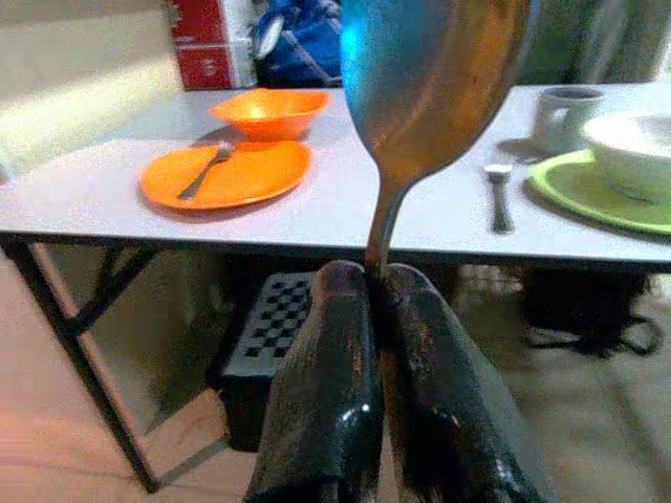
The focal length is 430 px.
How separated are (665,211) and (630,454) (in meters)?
0.724

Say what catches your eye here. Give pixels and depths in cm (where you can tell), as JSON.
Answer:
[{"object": "shallow orange bowl", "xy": [268, 111]}, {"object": "white bowl", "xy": [633, 147]}, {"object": "round lime-green plate", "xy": [598, 190], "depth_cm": 46.2}, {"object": "grey mug", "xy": [562, 115], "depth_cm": 54.4}, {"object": "red box", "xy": [206, 38], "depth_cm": 104.7}, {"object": "flat round orange plate", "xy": [226, 172], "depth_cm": 58.7}]

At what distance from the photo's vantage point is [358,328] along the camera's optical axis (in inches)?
2.79

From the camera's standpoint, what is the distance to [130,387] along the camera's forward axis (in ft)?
3.273

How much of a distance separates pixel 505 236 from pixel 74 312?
787mm

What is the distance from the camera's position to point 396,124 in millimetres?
96

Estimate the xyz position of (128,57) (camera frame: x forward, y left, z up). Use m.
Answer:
(0.921, 0.448, 0.415)

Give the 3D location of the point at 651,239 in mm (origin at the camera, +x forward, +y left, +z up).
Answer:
(377, -283, 7)

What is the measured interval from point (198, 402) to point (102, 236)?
76.2cm

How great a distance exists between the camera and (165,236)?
0.452 m

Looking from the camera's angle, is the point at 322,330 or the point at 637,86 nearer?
the point at 322,330

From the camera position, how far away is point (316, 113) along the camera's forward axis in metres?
0.657

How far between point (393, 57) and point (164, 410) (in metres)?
1.187

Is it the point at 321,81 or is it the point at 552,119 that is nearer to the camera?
the point at 552,119

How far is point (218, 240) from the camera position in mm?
437

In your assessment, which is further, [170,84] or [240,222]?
[170,84]

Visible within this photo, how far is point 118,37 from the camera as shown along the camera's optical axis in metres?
0.893

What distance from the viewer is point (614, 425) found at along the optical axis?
933 millimetres
